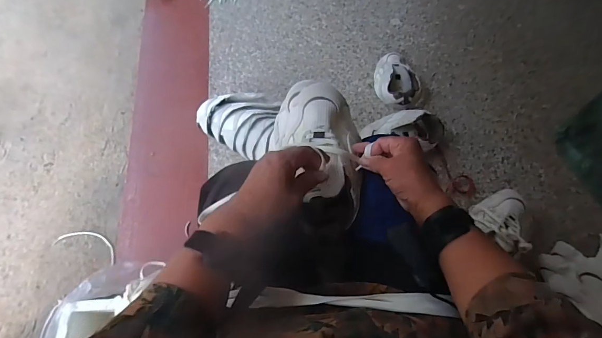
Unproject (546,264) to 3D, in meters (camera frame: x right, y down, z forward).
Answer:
(0.598, 0.233, 0.786)

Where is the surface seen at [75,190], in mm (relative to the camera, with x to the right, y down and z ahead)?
(-620, 62, 1027)

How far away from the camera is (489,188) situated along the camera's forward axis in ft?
2.95

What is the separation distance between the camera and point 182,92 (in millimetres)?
1099

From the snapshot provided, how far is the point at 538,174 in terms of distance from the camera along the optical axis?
925 mm

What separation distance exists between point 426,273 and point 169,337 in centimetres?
26.0

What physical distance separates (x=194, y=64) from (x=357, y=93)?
0.53m

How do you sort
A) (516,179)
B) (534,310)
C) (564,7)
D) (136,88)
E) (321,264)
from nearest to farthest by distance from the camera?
(534,310) → (321,264) → (516,179) → (136,88) → (564,7)

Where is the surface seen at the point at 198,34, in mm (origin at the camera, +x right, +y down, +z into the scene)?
(-335, -446, 1201)

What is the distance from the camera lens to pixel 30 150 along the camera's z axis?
1.12 m

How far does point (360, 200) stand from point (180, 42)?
0.96 meters

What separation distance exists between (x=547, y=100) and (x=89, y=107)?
1441mm

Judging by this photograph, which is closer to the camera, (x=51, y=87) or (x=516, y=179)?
(x=516, y=179)

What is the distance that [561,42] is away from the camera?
3.789 ft

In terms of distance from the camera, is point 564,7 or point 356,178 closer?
point 356,178

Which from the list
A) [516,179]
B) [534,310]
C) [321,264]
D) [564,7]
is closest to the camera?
[534,310]

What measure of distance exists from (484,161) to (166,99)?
958 mm

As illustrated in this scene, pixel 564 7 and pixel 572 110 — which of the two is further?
pixel 564 7

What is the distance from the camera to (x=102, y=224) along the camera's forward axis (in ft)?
3.24

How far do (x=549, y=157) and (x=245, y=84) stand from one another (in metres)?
0.94

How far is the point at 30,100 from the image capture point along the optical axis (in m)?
1.20

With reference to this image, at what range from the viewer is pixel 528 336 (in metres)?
0.27

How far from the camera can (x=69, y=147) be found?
110.2 centimetres
